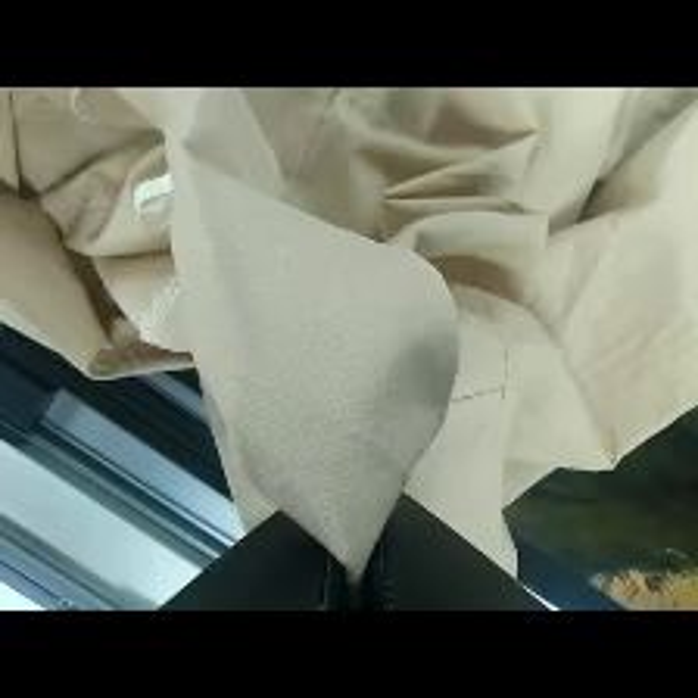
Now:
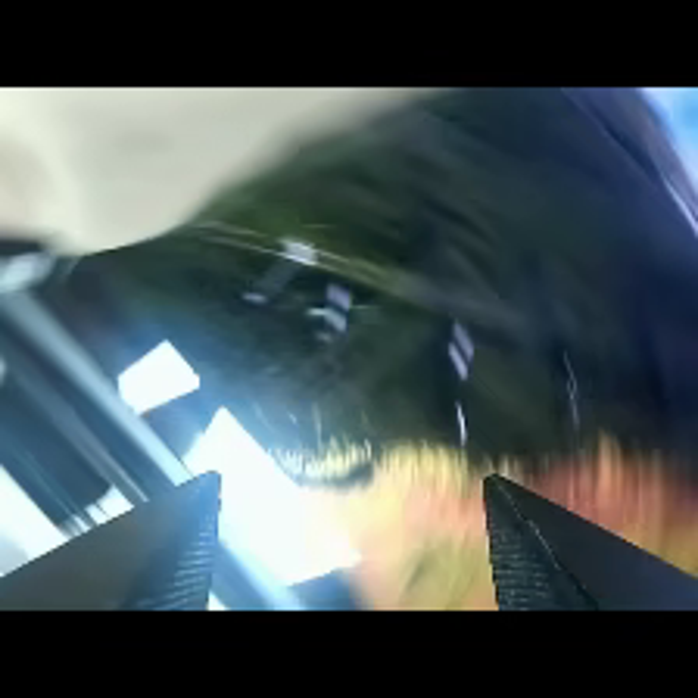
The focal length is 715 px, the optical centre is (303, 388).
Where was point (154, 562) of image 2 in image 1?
on the gripper
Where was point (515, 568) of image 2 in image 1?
on the gripper
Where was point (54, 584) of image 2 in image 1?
on the gripper
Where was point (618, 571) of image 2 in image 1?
on the gripper
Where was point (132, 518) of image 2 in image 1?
on the gripper
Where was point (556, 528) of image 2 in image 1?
on the gripper
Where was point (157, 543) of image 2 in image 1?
on the gripper
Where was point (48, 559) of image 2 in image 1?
on the gripper
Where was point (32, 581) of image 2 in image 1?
on the gripper
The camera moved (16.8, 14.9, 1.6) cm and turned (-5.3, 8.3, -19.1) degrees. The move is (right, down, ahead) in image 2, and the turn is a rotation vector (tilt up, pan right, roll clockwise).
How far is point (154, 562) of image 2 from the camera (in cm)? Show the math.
Match in image 1: it moves with the camera, so can't triangulate
Estimated depth ≈ 12.7 cm
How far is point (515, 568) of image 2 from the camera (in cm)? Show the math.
Match in image 1: it moves with the camera, so can't triangulate
Estimated depth ≈ 14.8 cm
